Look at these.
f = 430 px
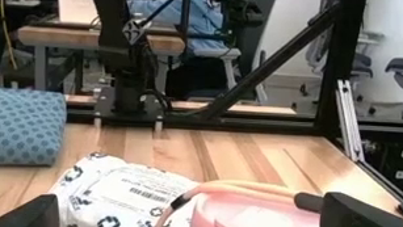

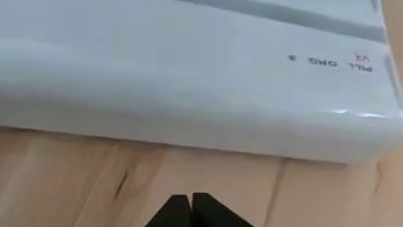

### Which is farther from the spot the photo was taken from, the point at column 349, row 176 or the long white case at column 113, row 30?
the point at column 349, row 176

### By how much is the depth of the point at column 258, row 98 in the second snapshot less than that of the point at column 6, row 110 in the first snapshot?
17.7 in

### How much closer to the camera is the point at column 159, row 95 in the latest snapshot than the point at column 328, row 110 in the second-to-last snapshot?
26.7 in

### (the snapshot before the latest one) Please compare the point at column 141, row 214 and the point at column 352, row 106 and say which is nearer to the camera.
the point at column 141, row 214

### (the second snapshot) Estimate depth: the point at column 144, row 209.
5.6 in

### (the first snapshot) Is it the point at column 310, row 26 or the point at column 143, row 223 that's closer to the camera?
the point at column 143, row 223

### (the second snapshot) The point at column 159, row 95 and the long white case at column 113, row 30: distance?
0.9 in

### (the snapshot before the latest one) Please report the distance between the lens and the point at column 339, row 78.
30.9 in

